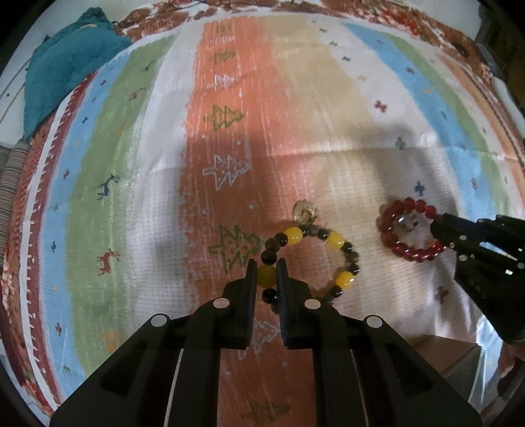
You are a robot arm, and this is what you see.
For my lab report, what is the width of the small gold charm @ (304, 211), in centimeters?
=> 2.0 cm.
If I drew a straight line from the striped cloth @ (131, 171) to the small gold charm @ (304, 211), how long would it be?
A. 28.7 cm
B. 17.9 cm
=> B
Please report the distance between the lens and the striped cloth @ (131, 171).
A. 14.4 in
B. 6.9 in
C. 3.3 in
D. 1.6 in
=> B
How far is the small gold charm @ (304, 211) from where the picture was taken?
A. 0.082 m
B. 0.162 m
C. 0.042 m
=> B
